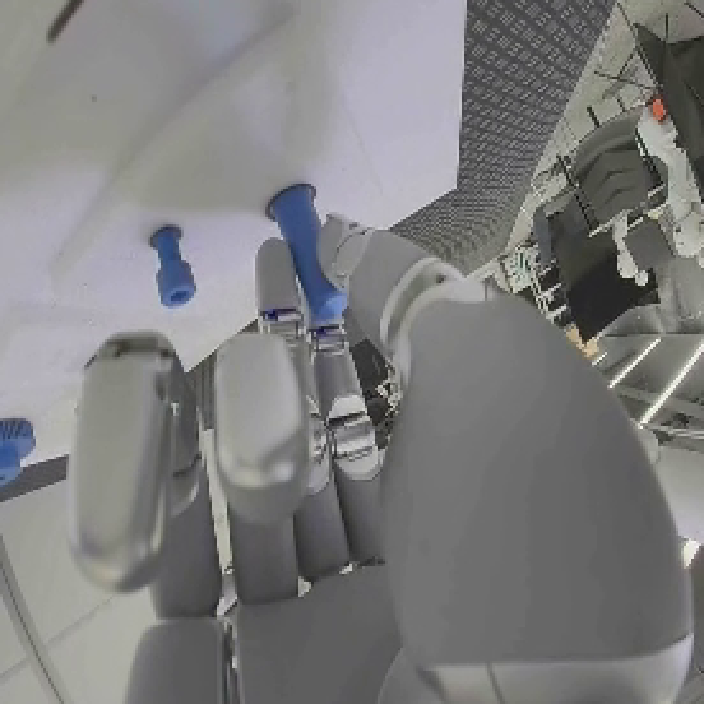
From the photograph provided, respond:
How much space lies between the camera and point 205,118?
8.4 centimetres

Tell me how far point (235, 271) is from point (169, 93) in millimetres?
101

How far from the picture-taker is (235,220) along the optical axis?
13.1cm

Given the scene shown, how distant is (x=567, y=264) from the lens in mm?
2232

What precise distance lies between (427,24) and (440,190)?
4.97 inches

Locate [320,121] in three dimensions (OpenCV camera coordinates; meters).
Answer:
(-0.013, -0.063, 0.109)

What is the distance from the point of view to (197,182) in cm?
10.2

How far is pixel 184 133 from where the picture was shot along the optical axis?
0.08m

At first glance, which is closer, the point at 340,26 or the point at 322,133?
the point at 340,26

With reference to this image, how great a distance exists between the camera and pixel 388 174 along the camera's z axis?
0.16 meters

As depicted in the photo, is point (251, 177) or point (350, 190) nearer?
point (251, 177)

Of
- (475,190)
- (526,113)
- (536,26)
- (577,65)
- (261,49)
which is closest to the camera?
(261,49)

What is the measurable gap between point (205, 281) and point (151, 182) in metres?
0.07

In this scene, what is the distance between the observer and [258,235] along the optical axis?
0.15 meters

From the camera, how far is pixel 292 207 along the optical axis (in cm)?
12.5

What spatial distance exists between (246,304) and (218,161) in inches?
4.84

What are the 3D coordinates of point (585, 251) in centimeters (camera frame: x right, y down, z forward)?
(170.9, -61.7, 211.5)

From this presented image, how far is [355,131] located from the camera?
4.84 inches

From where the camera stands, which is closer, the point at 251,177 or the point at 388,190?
the point at 251,177

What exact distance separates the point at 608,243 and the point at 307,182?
2720mm

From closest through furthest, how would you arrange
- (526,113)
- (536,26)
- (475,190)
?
(536,26) → (526,113) → (475,190)

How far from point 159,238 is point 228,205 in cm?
2.7

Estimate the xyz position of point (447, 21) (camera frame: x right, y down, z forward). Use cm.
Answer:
(2.8, -8.8, 9.1)
